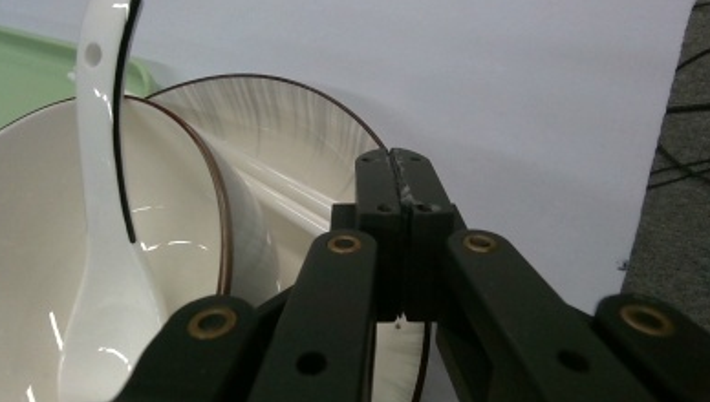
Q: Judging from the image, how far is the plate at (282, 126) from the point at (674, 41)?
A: 6.1 in
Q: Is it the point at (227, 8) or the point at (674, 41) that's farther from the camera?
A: the point at (227, 8)
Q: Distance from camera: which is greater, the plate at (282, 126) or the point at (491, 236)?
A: the plate at (282, 126)
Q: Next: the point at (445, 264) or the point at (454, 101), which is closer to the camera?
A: the point at (445, 264)
